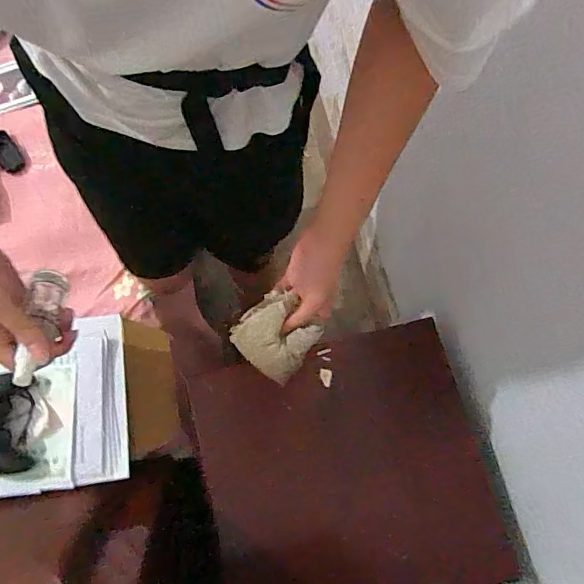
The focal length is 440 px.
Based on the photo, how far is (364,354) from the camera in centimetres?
86.8

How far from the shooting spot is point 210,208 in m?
0.761

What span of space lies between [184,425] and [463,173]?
65.6cm

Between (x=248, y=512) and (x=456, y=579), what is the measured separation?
1.183 feet

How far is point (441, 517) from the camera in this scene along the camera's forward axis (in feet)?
2.428

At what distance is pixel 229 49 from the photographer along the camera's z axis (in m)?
0.414

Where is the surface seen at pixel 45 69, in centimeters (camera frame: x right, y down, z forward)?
(-27.7, -24.6, 51.7)

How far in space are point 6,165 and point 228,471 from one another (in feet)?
2.780

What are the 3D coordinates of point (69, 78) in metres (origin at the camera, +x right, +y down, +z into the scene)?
(-0.245, -0.231, 0.505)

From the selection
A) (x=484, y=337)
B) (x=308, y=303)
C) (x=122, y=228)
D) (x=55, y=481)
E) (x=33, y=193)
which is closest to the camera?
(x=308, y=303)

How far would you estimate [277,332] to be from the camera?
54.7 cm

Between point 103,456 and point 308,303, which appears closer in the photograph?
point 308,303

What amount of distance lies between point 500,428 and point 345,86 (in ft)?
2.086

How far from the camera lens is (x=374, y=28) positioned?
17.25 inches

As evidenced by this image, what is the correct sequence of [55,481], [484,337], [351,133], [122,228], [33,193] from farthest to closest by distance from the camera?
[33,193] > [484,337] > [122,228] > [55,481] > [351,133]

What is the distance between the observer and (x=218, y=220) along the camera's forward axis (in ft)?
2.555

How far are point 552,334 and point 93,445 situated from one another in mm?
710

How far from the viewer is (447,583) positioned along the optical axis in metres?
0.690

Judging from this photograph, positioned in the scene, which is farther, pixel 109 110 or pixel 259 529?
pixel 259 529

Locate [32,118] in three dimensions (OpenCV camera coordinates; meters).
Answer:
(-0.606, -0.395, 1.061)

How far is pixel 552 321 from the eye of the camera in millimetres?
655

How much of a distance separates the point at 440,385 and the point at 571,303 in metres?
0.295

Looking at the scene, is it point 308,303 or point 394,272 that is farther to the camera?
point 394,272
